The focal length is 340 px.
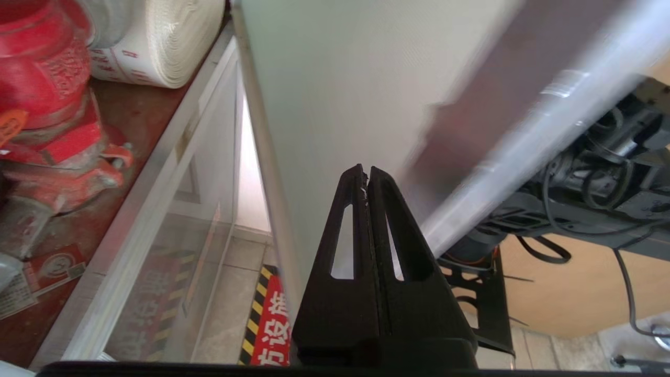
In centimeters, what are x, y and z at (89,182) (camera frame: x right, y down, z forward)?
(-25.7, -1.1, 34.8)

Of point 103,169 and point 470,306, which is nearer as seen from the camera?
point 103,169

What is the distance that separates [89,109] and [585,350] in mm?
2351

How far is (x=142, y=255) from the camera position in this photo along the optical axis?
0.409m

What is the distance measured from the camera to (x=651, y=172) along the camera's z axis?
340mm

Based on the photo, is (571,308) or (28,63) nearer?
(28,63)

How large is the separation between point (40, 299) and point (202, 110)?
0.342 metres

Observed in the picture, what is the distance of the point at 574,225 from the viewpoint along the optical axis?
405mm

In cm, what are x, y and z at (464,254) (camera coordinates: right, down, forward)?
(18.8, 9.1, 50.6)

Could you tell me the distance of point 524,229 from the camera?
43.5 centimetres

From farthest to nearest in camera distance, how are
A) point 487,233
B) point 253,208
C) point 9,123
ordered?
point 253,208
point 487,233
point 9,123

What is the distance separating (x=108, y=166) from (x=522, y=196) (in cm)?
46.5

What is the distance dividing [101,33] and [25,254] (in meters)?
0.222

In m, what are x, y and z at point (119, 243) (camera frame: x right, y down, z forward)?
(-0.236, 0.054, 0.363)

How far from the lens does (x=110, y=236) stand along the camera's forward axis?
0.363 metres

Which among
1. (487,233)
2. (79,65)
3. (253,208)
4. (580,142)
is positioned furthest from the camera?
(253,208)

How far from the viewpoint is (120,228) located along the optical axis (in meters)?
0.371

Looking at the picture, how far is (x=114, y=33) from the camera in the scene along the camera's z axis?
34.4cm

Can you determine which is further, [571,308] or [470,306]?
[571,308]

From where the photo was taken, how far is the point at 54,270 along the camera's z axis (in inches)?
12.82

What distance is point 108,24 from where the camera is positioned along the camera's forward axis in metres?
0.326

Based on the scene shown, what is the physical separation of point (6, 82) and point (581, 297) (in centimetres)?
177.2

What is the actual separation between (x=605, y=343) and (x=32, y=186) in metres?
2.473
